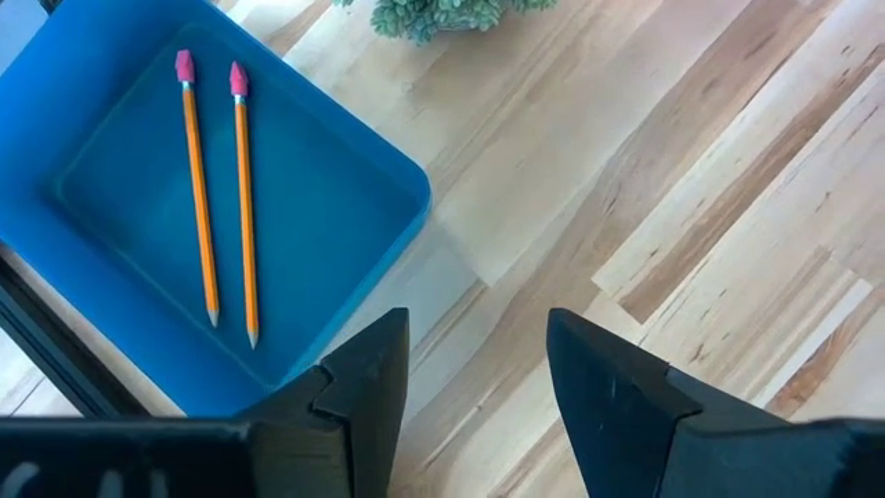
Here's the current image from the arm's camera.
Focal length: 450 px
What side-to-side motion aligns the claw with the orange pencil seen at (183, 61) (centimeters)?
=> Left 20.2 centimeters
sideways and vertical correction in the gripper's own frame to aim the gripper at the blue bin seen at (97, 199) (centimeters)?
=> Left 27.1 centimeters, then down 2.1 centimeters
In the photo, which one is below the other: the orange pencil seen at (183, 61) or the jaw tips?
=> The jaw tips
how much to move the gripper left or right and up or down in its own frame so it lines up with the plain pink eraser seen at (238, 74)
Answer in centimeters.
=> Left 16.0 centimeters, then up 6.7 centimeters
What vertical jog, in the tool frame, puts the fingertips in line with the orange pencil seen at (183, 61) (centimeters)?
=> Up 7.6 centimeters
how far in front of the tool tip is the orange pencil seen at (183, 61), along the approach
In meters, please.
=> 0.254 meters
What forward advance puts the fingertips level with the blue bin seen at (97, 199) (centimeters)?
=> 22.8 centimeters
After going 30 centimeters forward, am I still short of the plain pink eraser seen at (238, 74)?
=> No
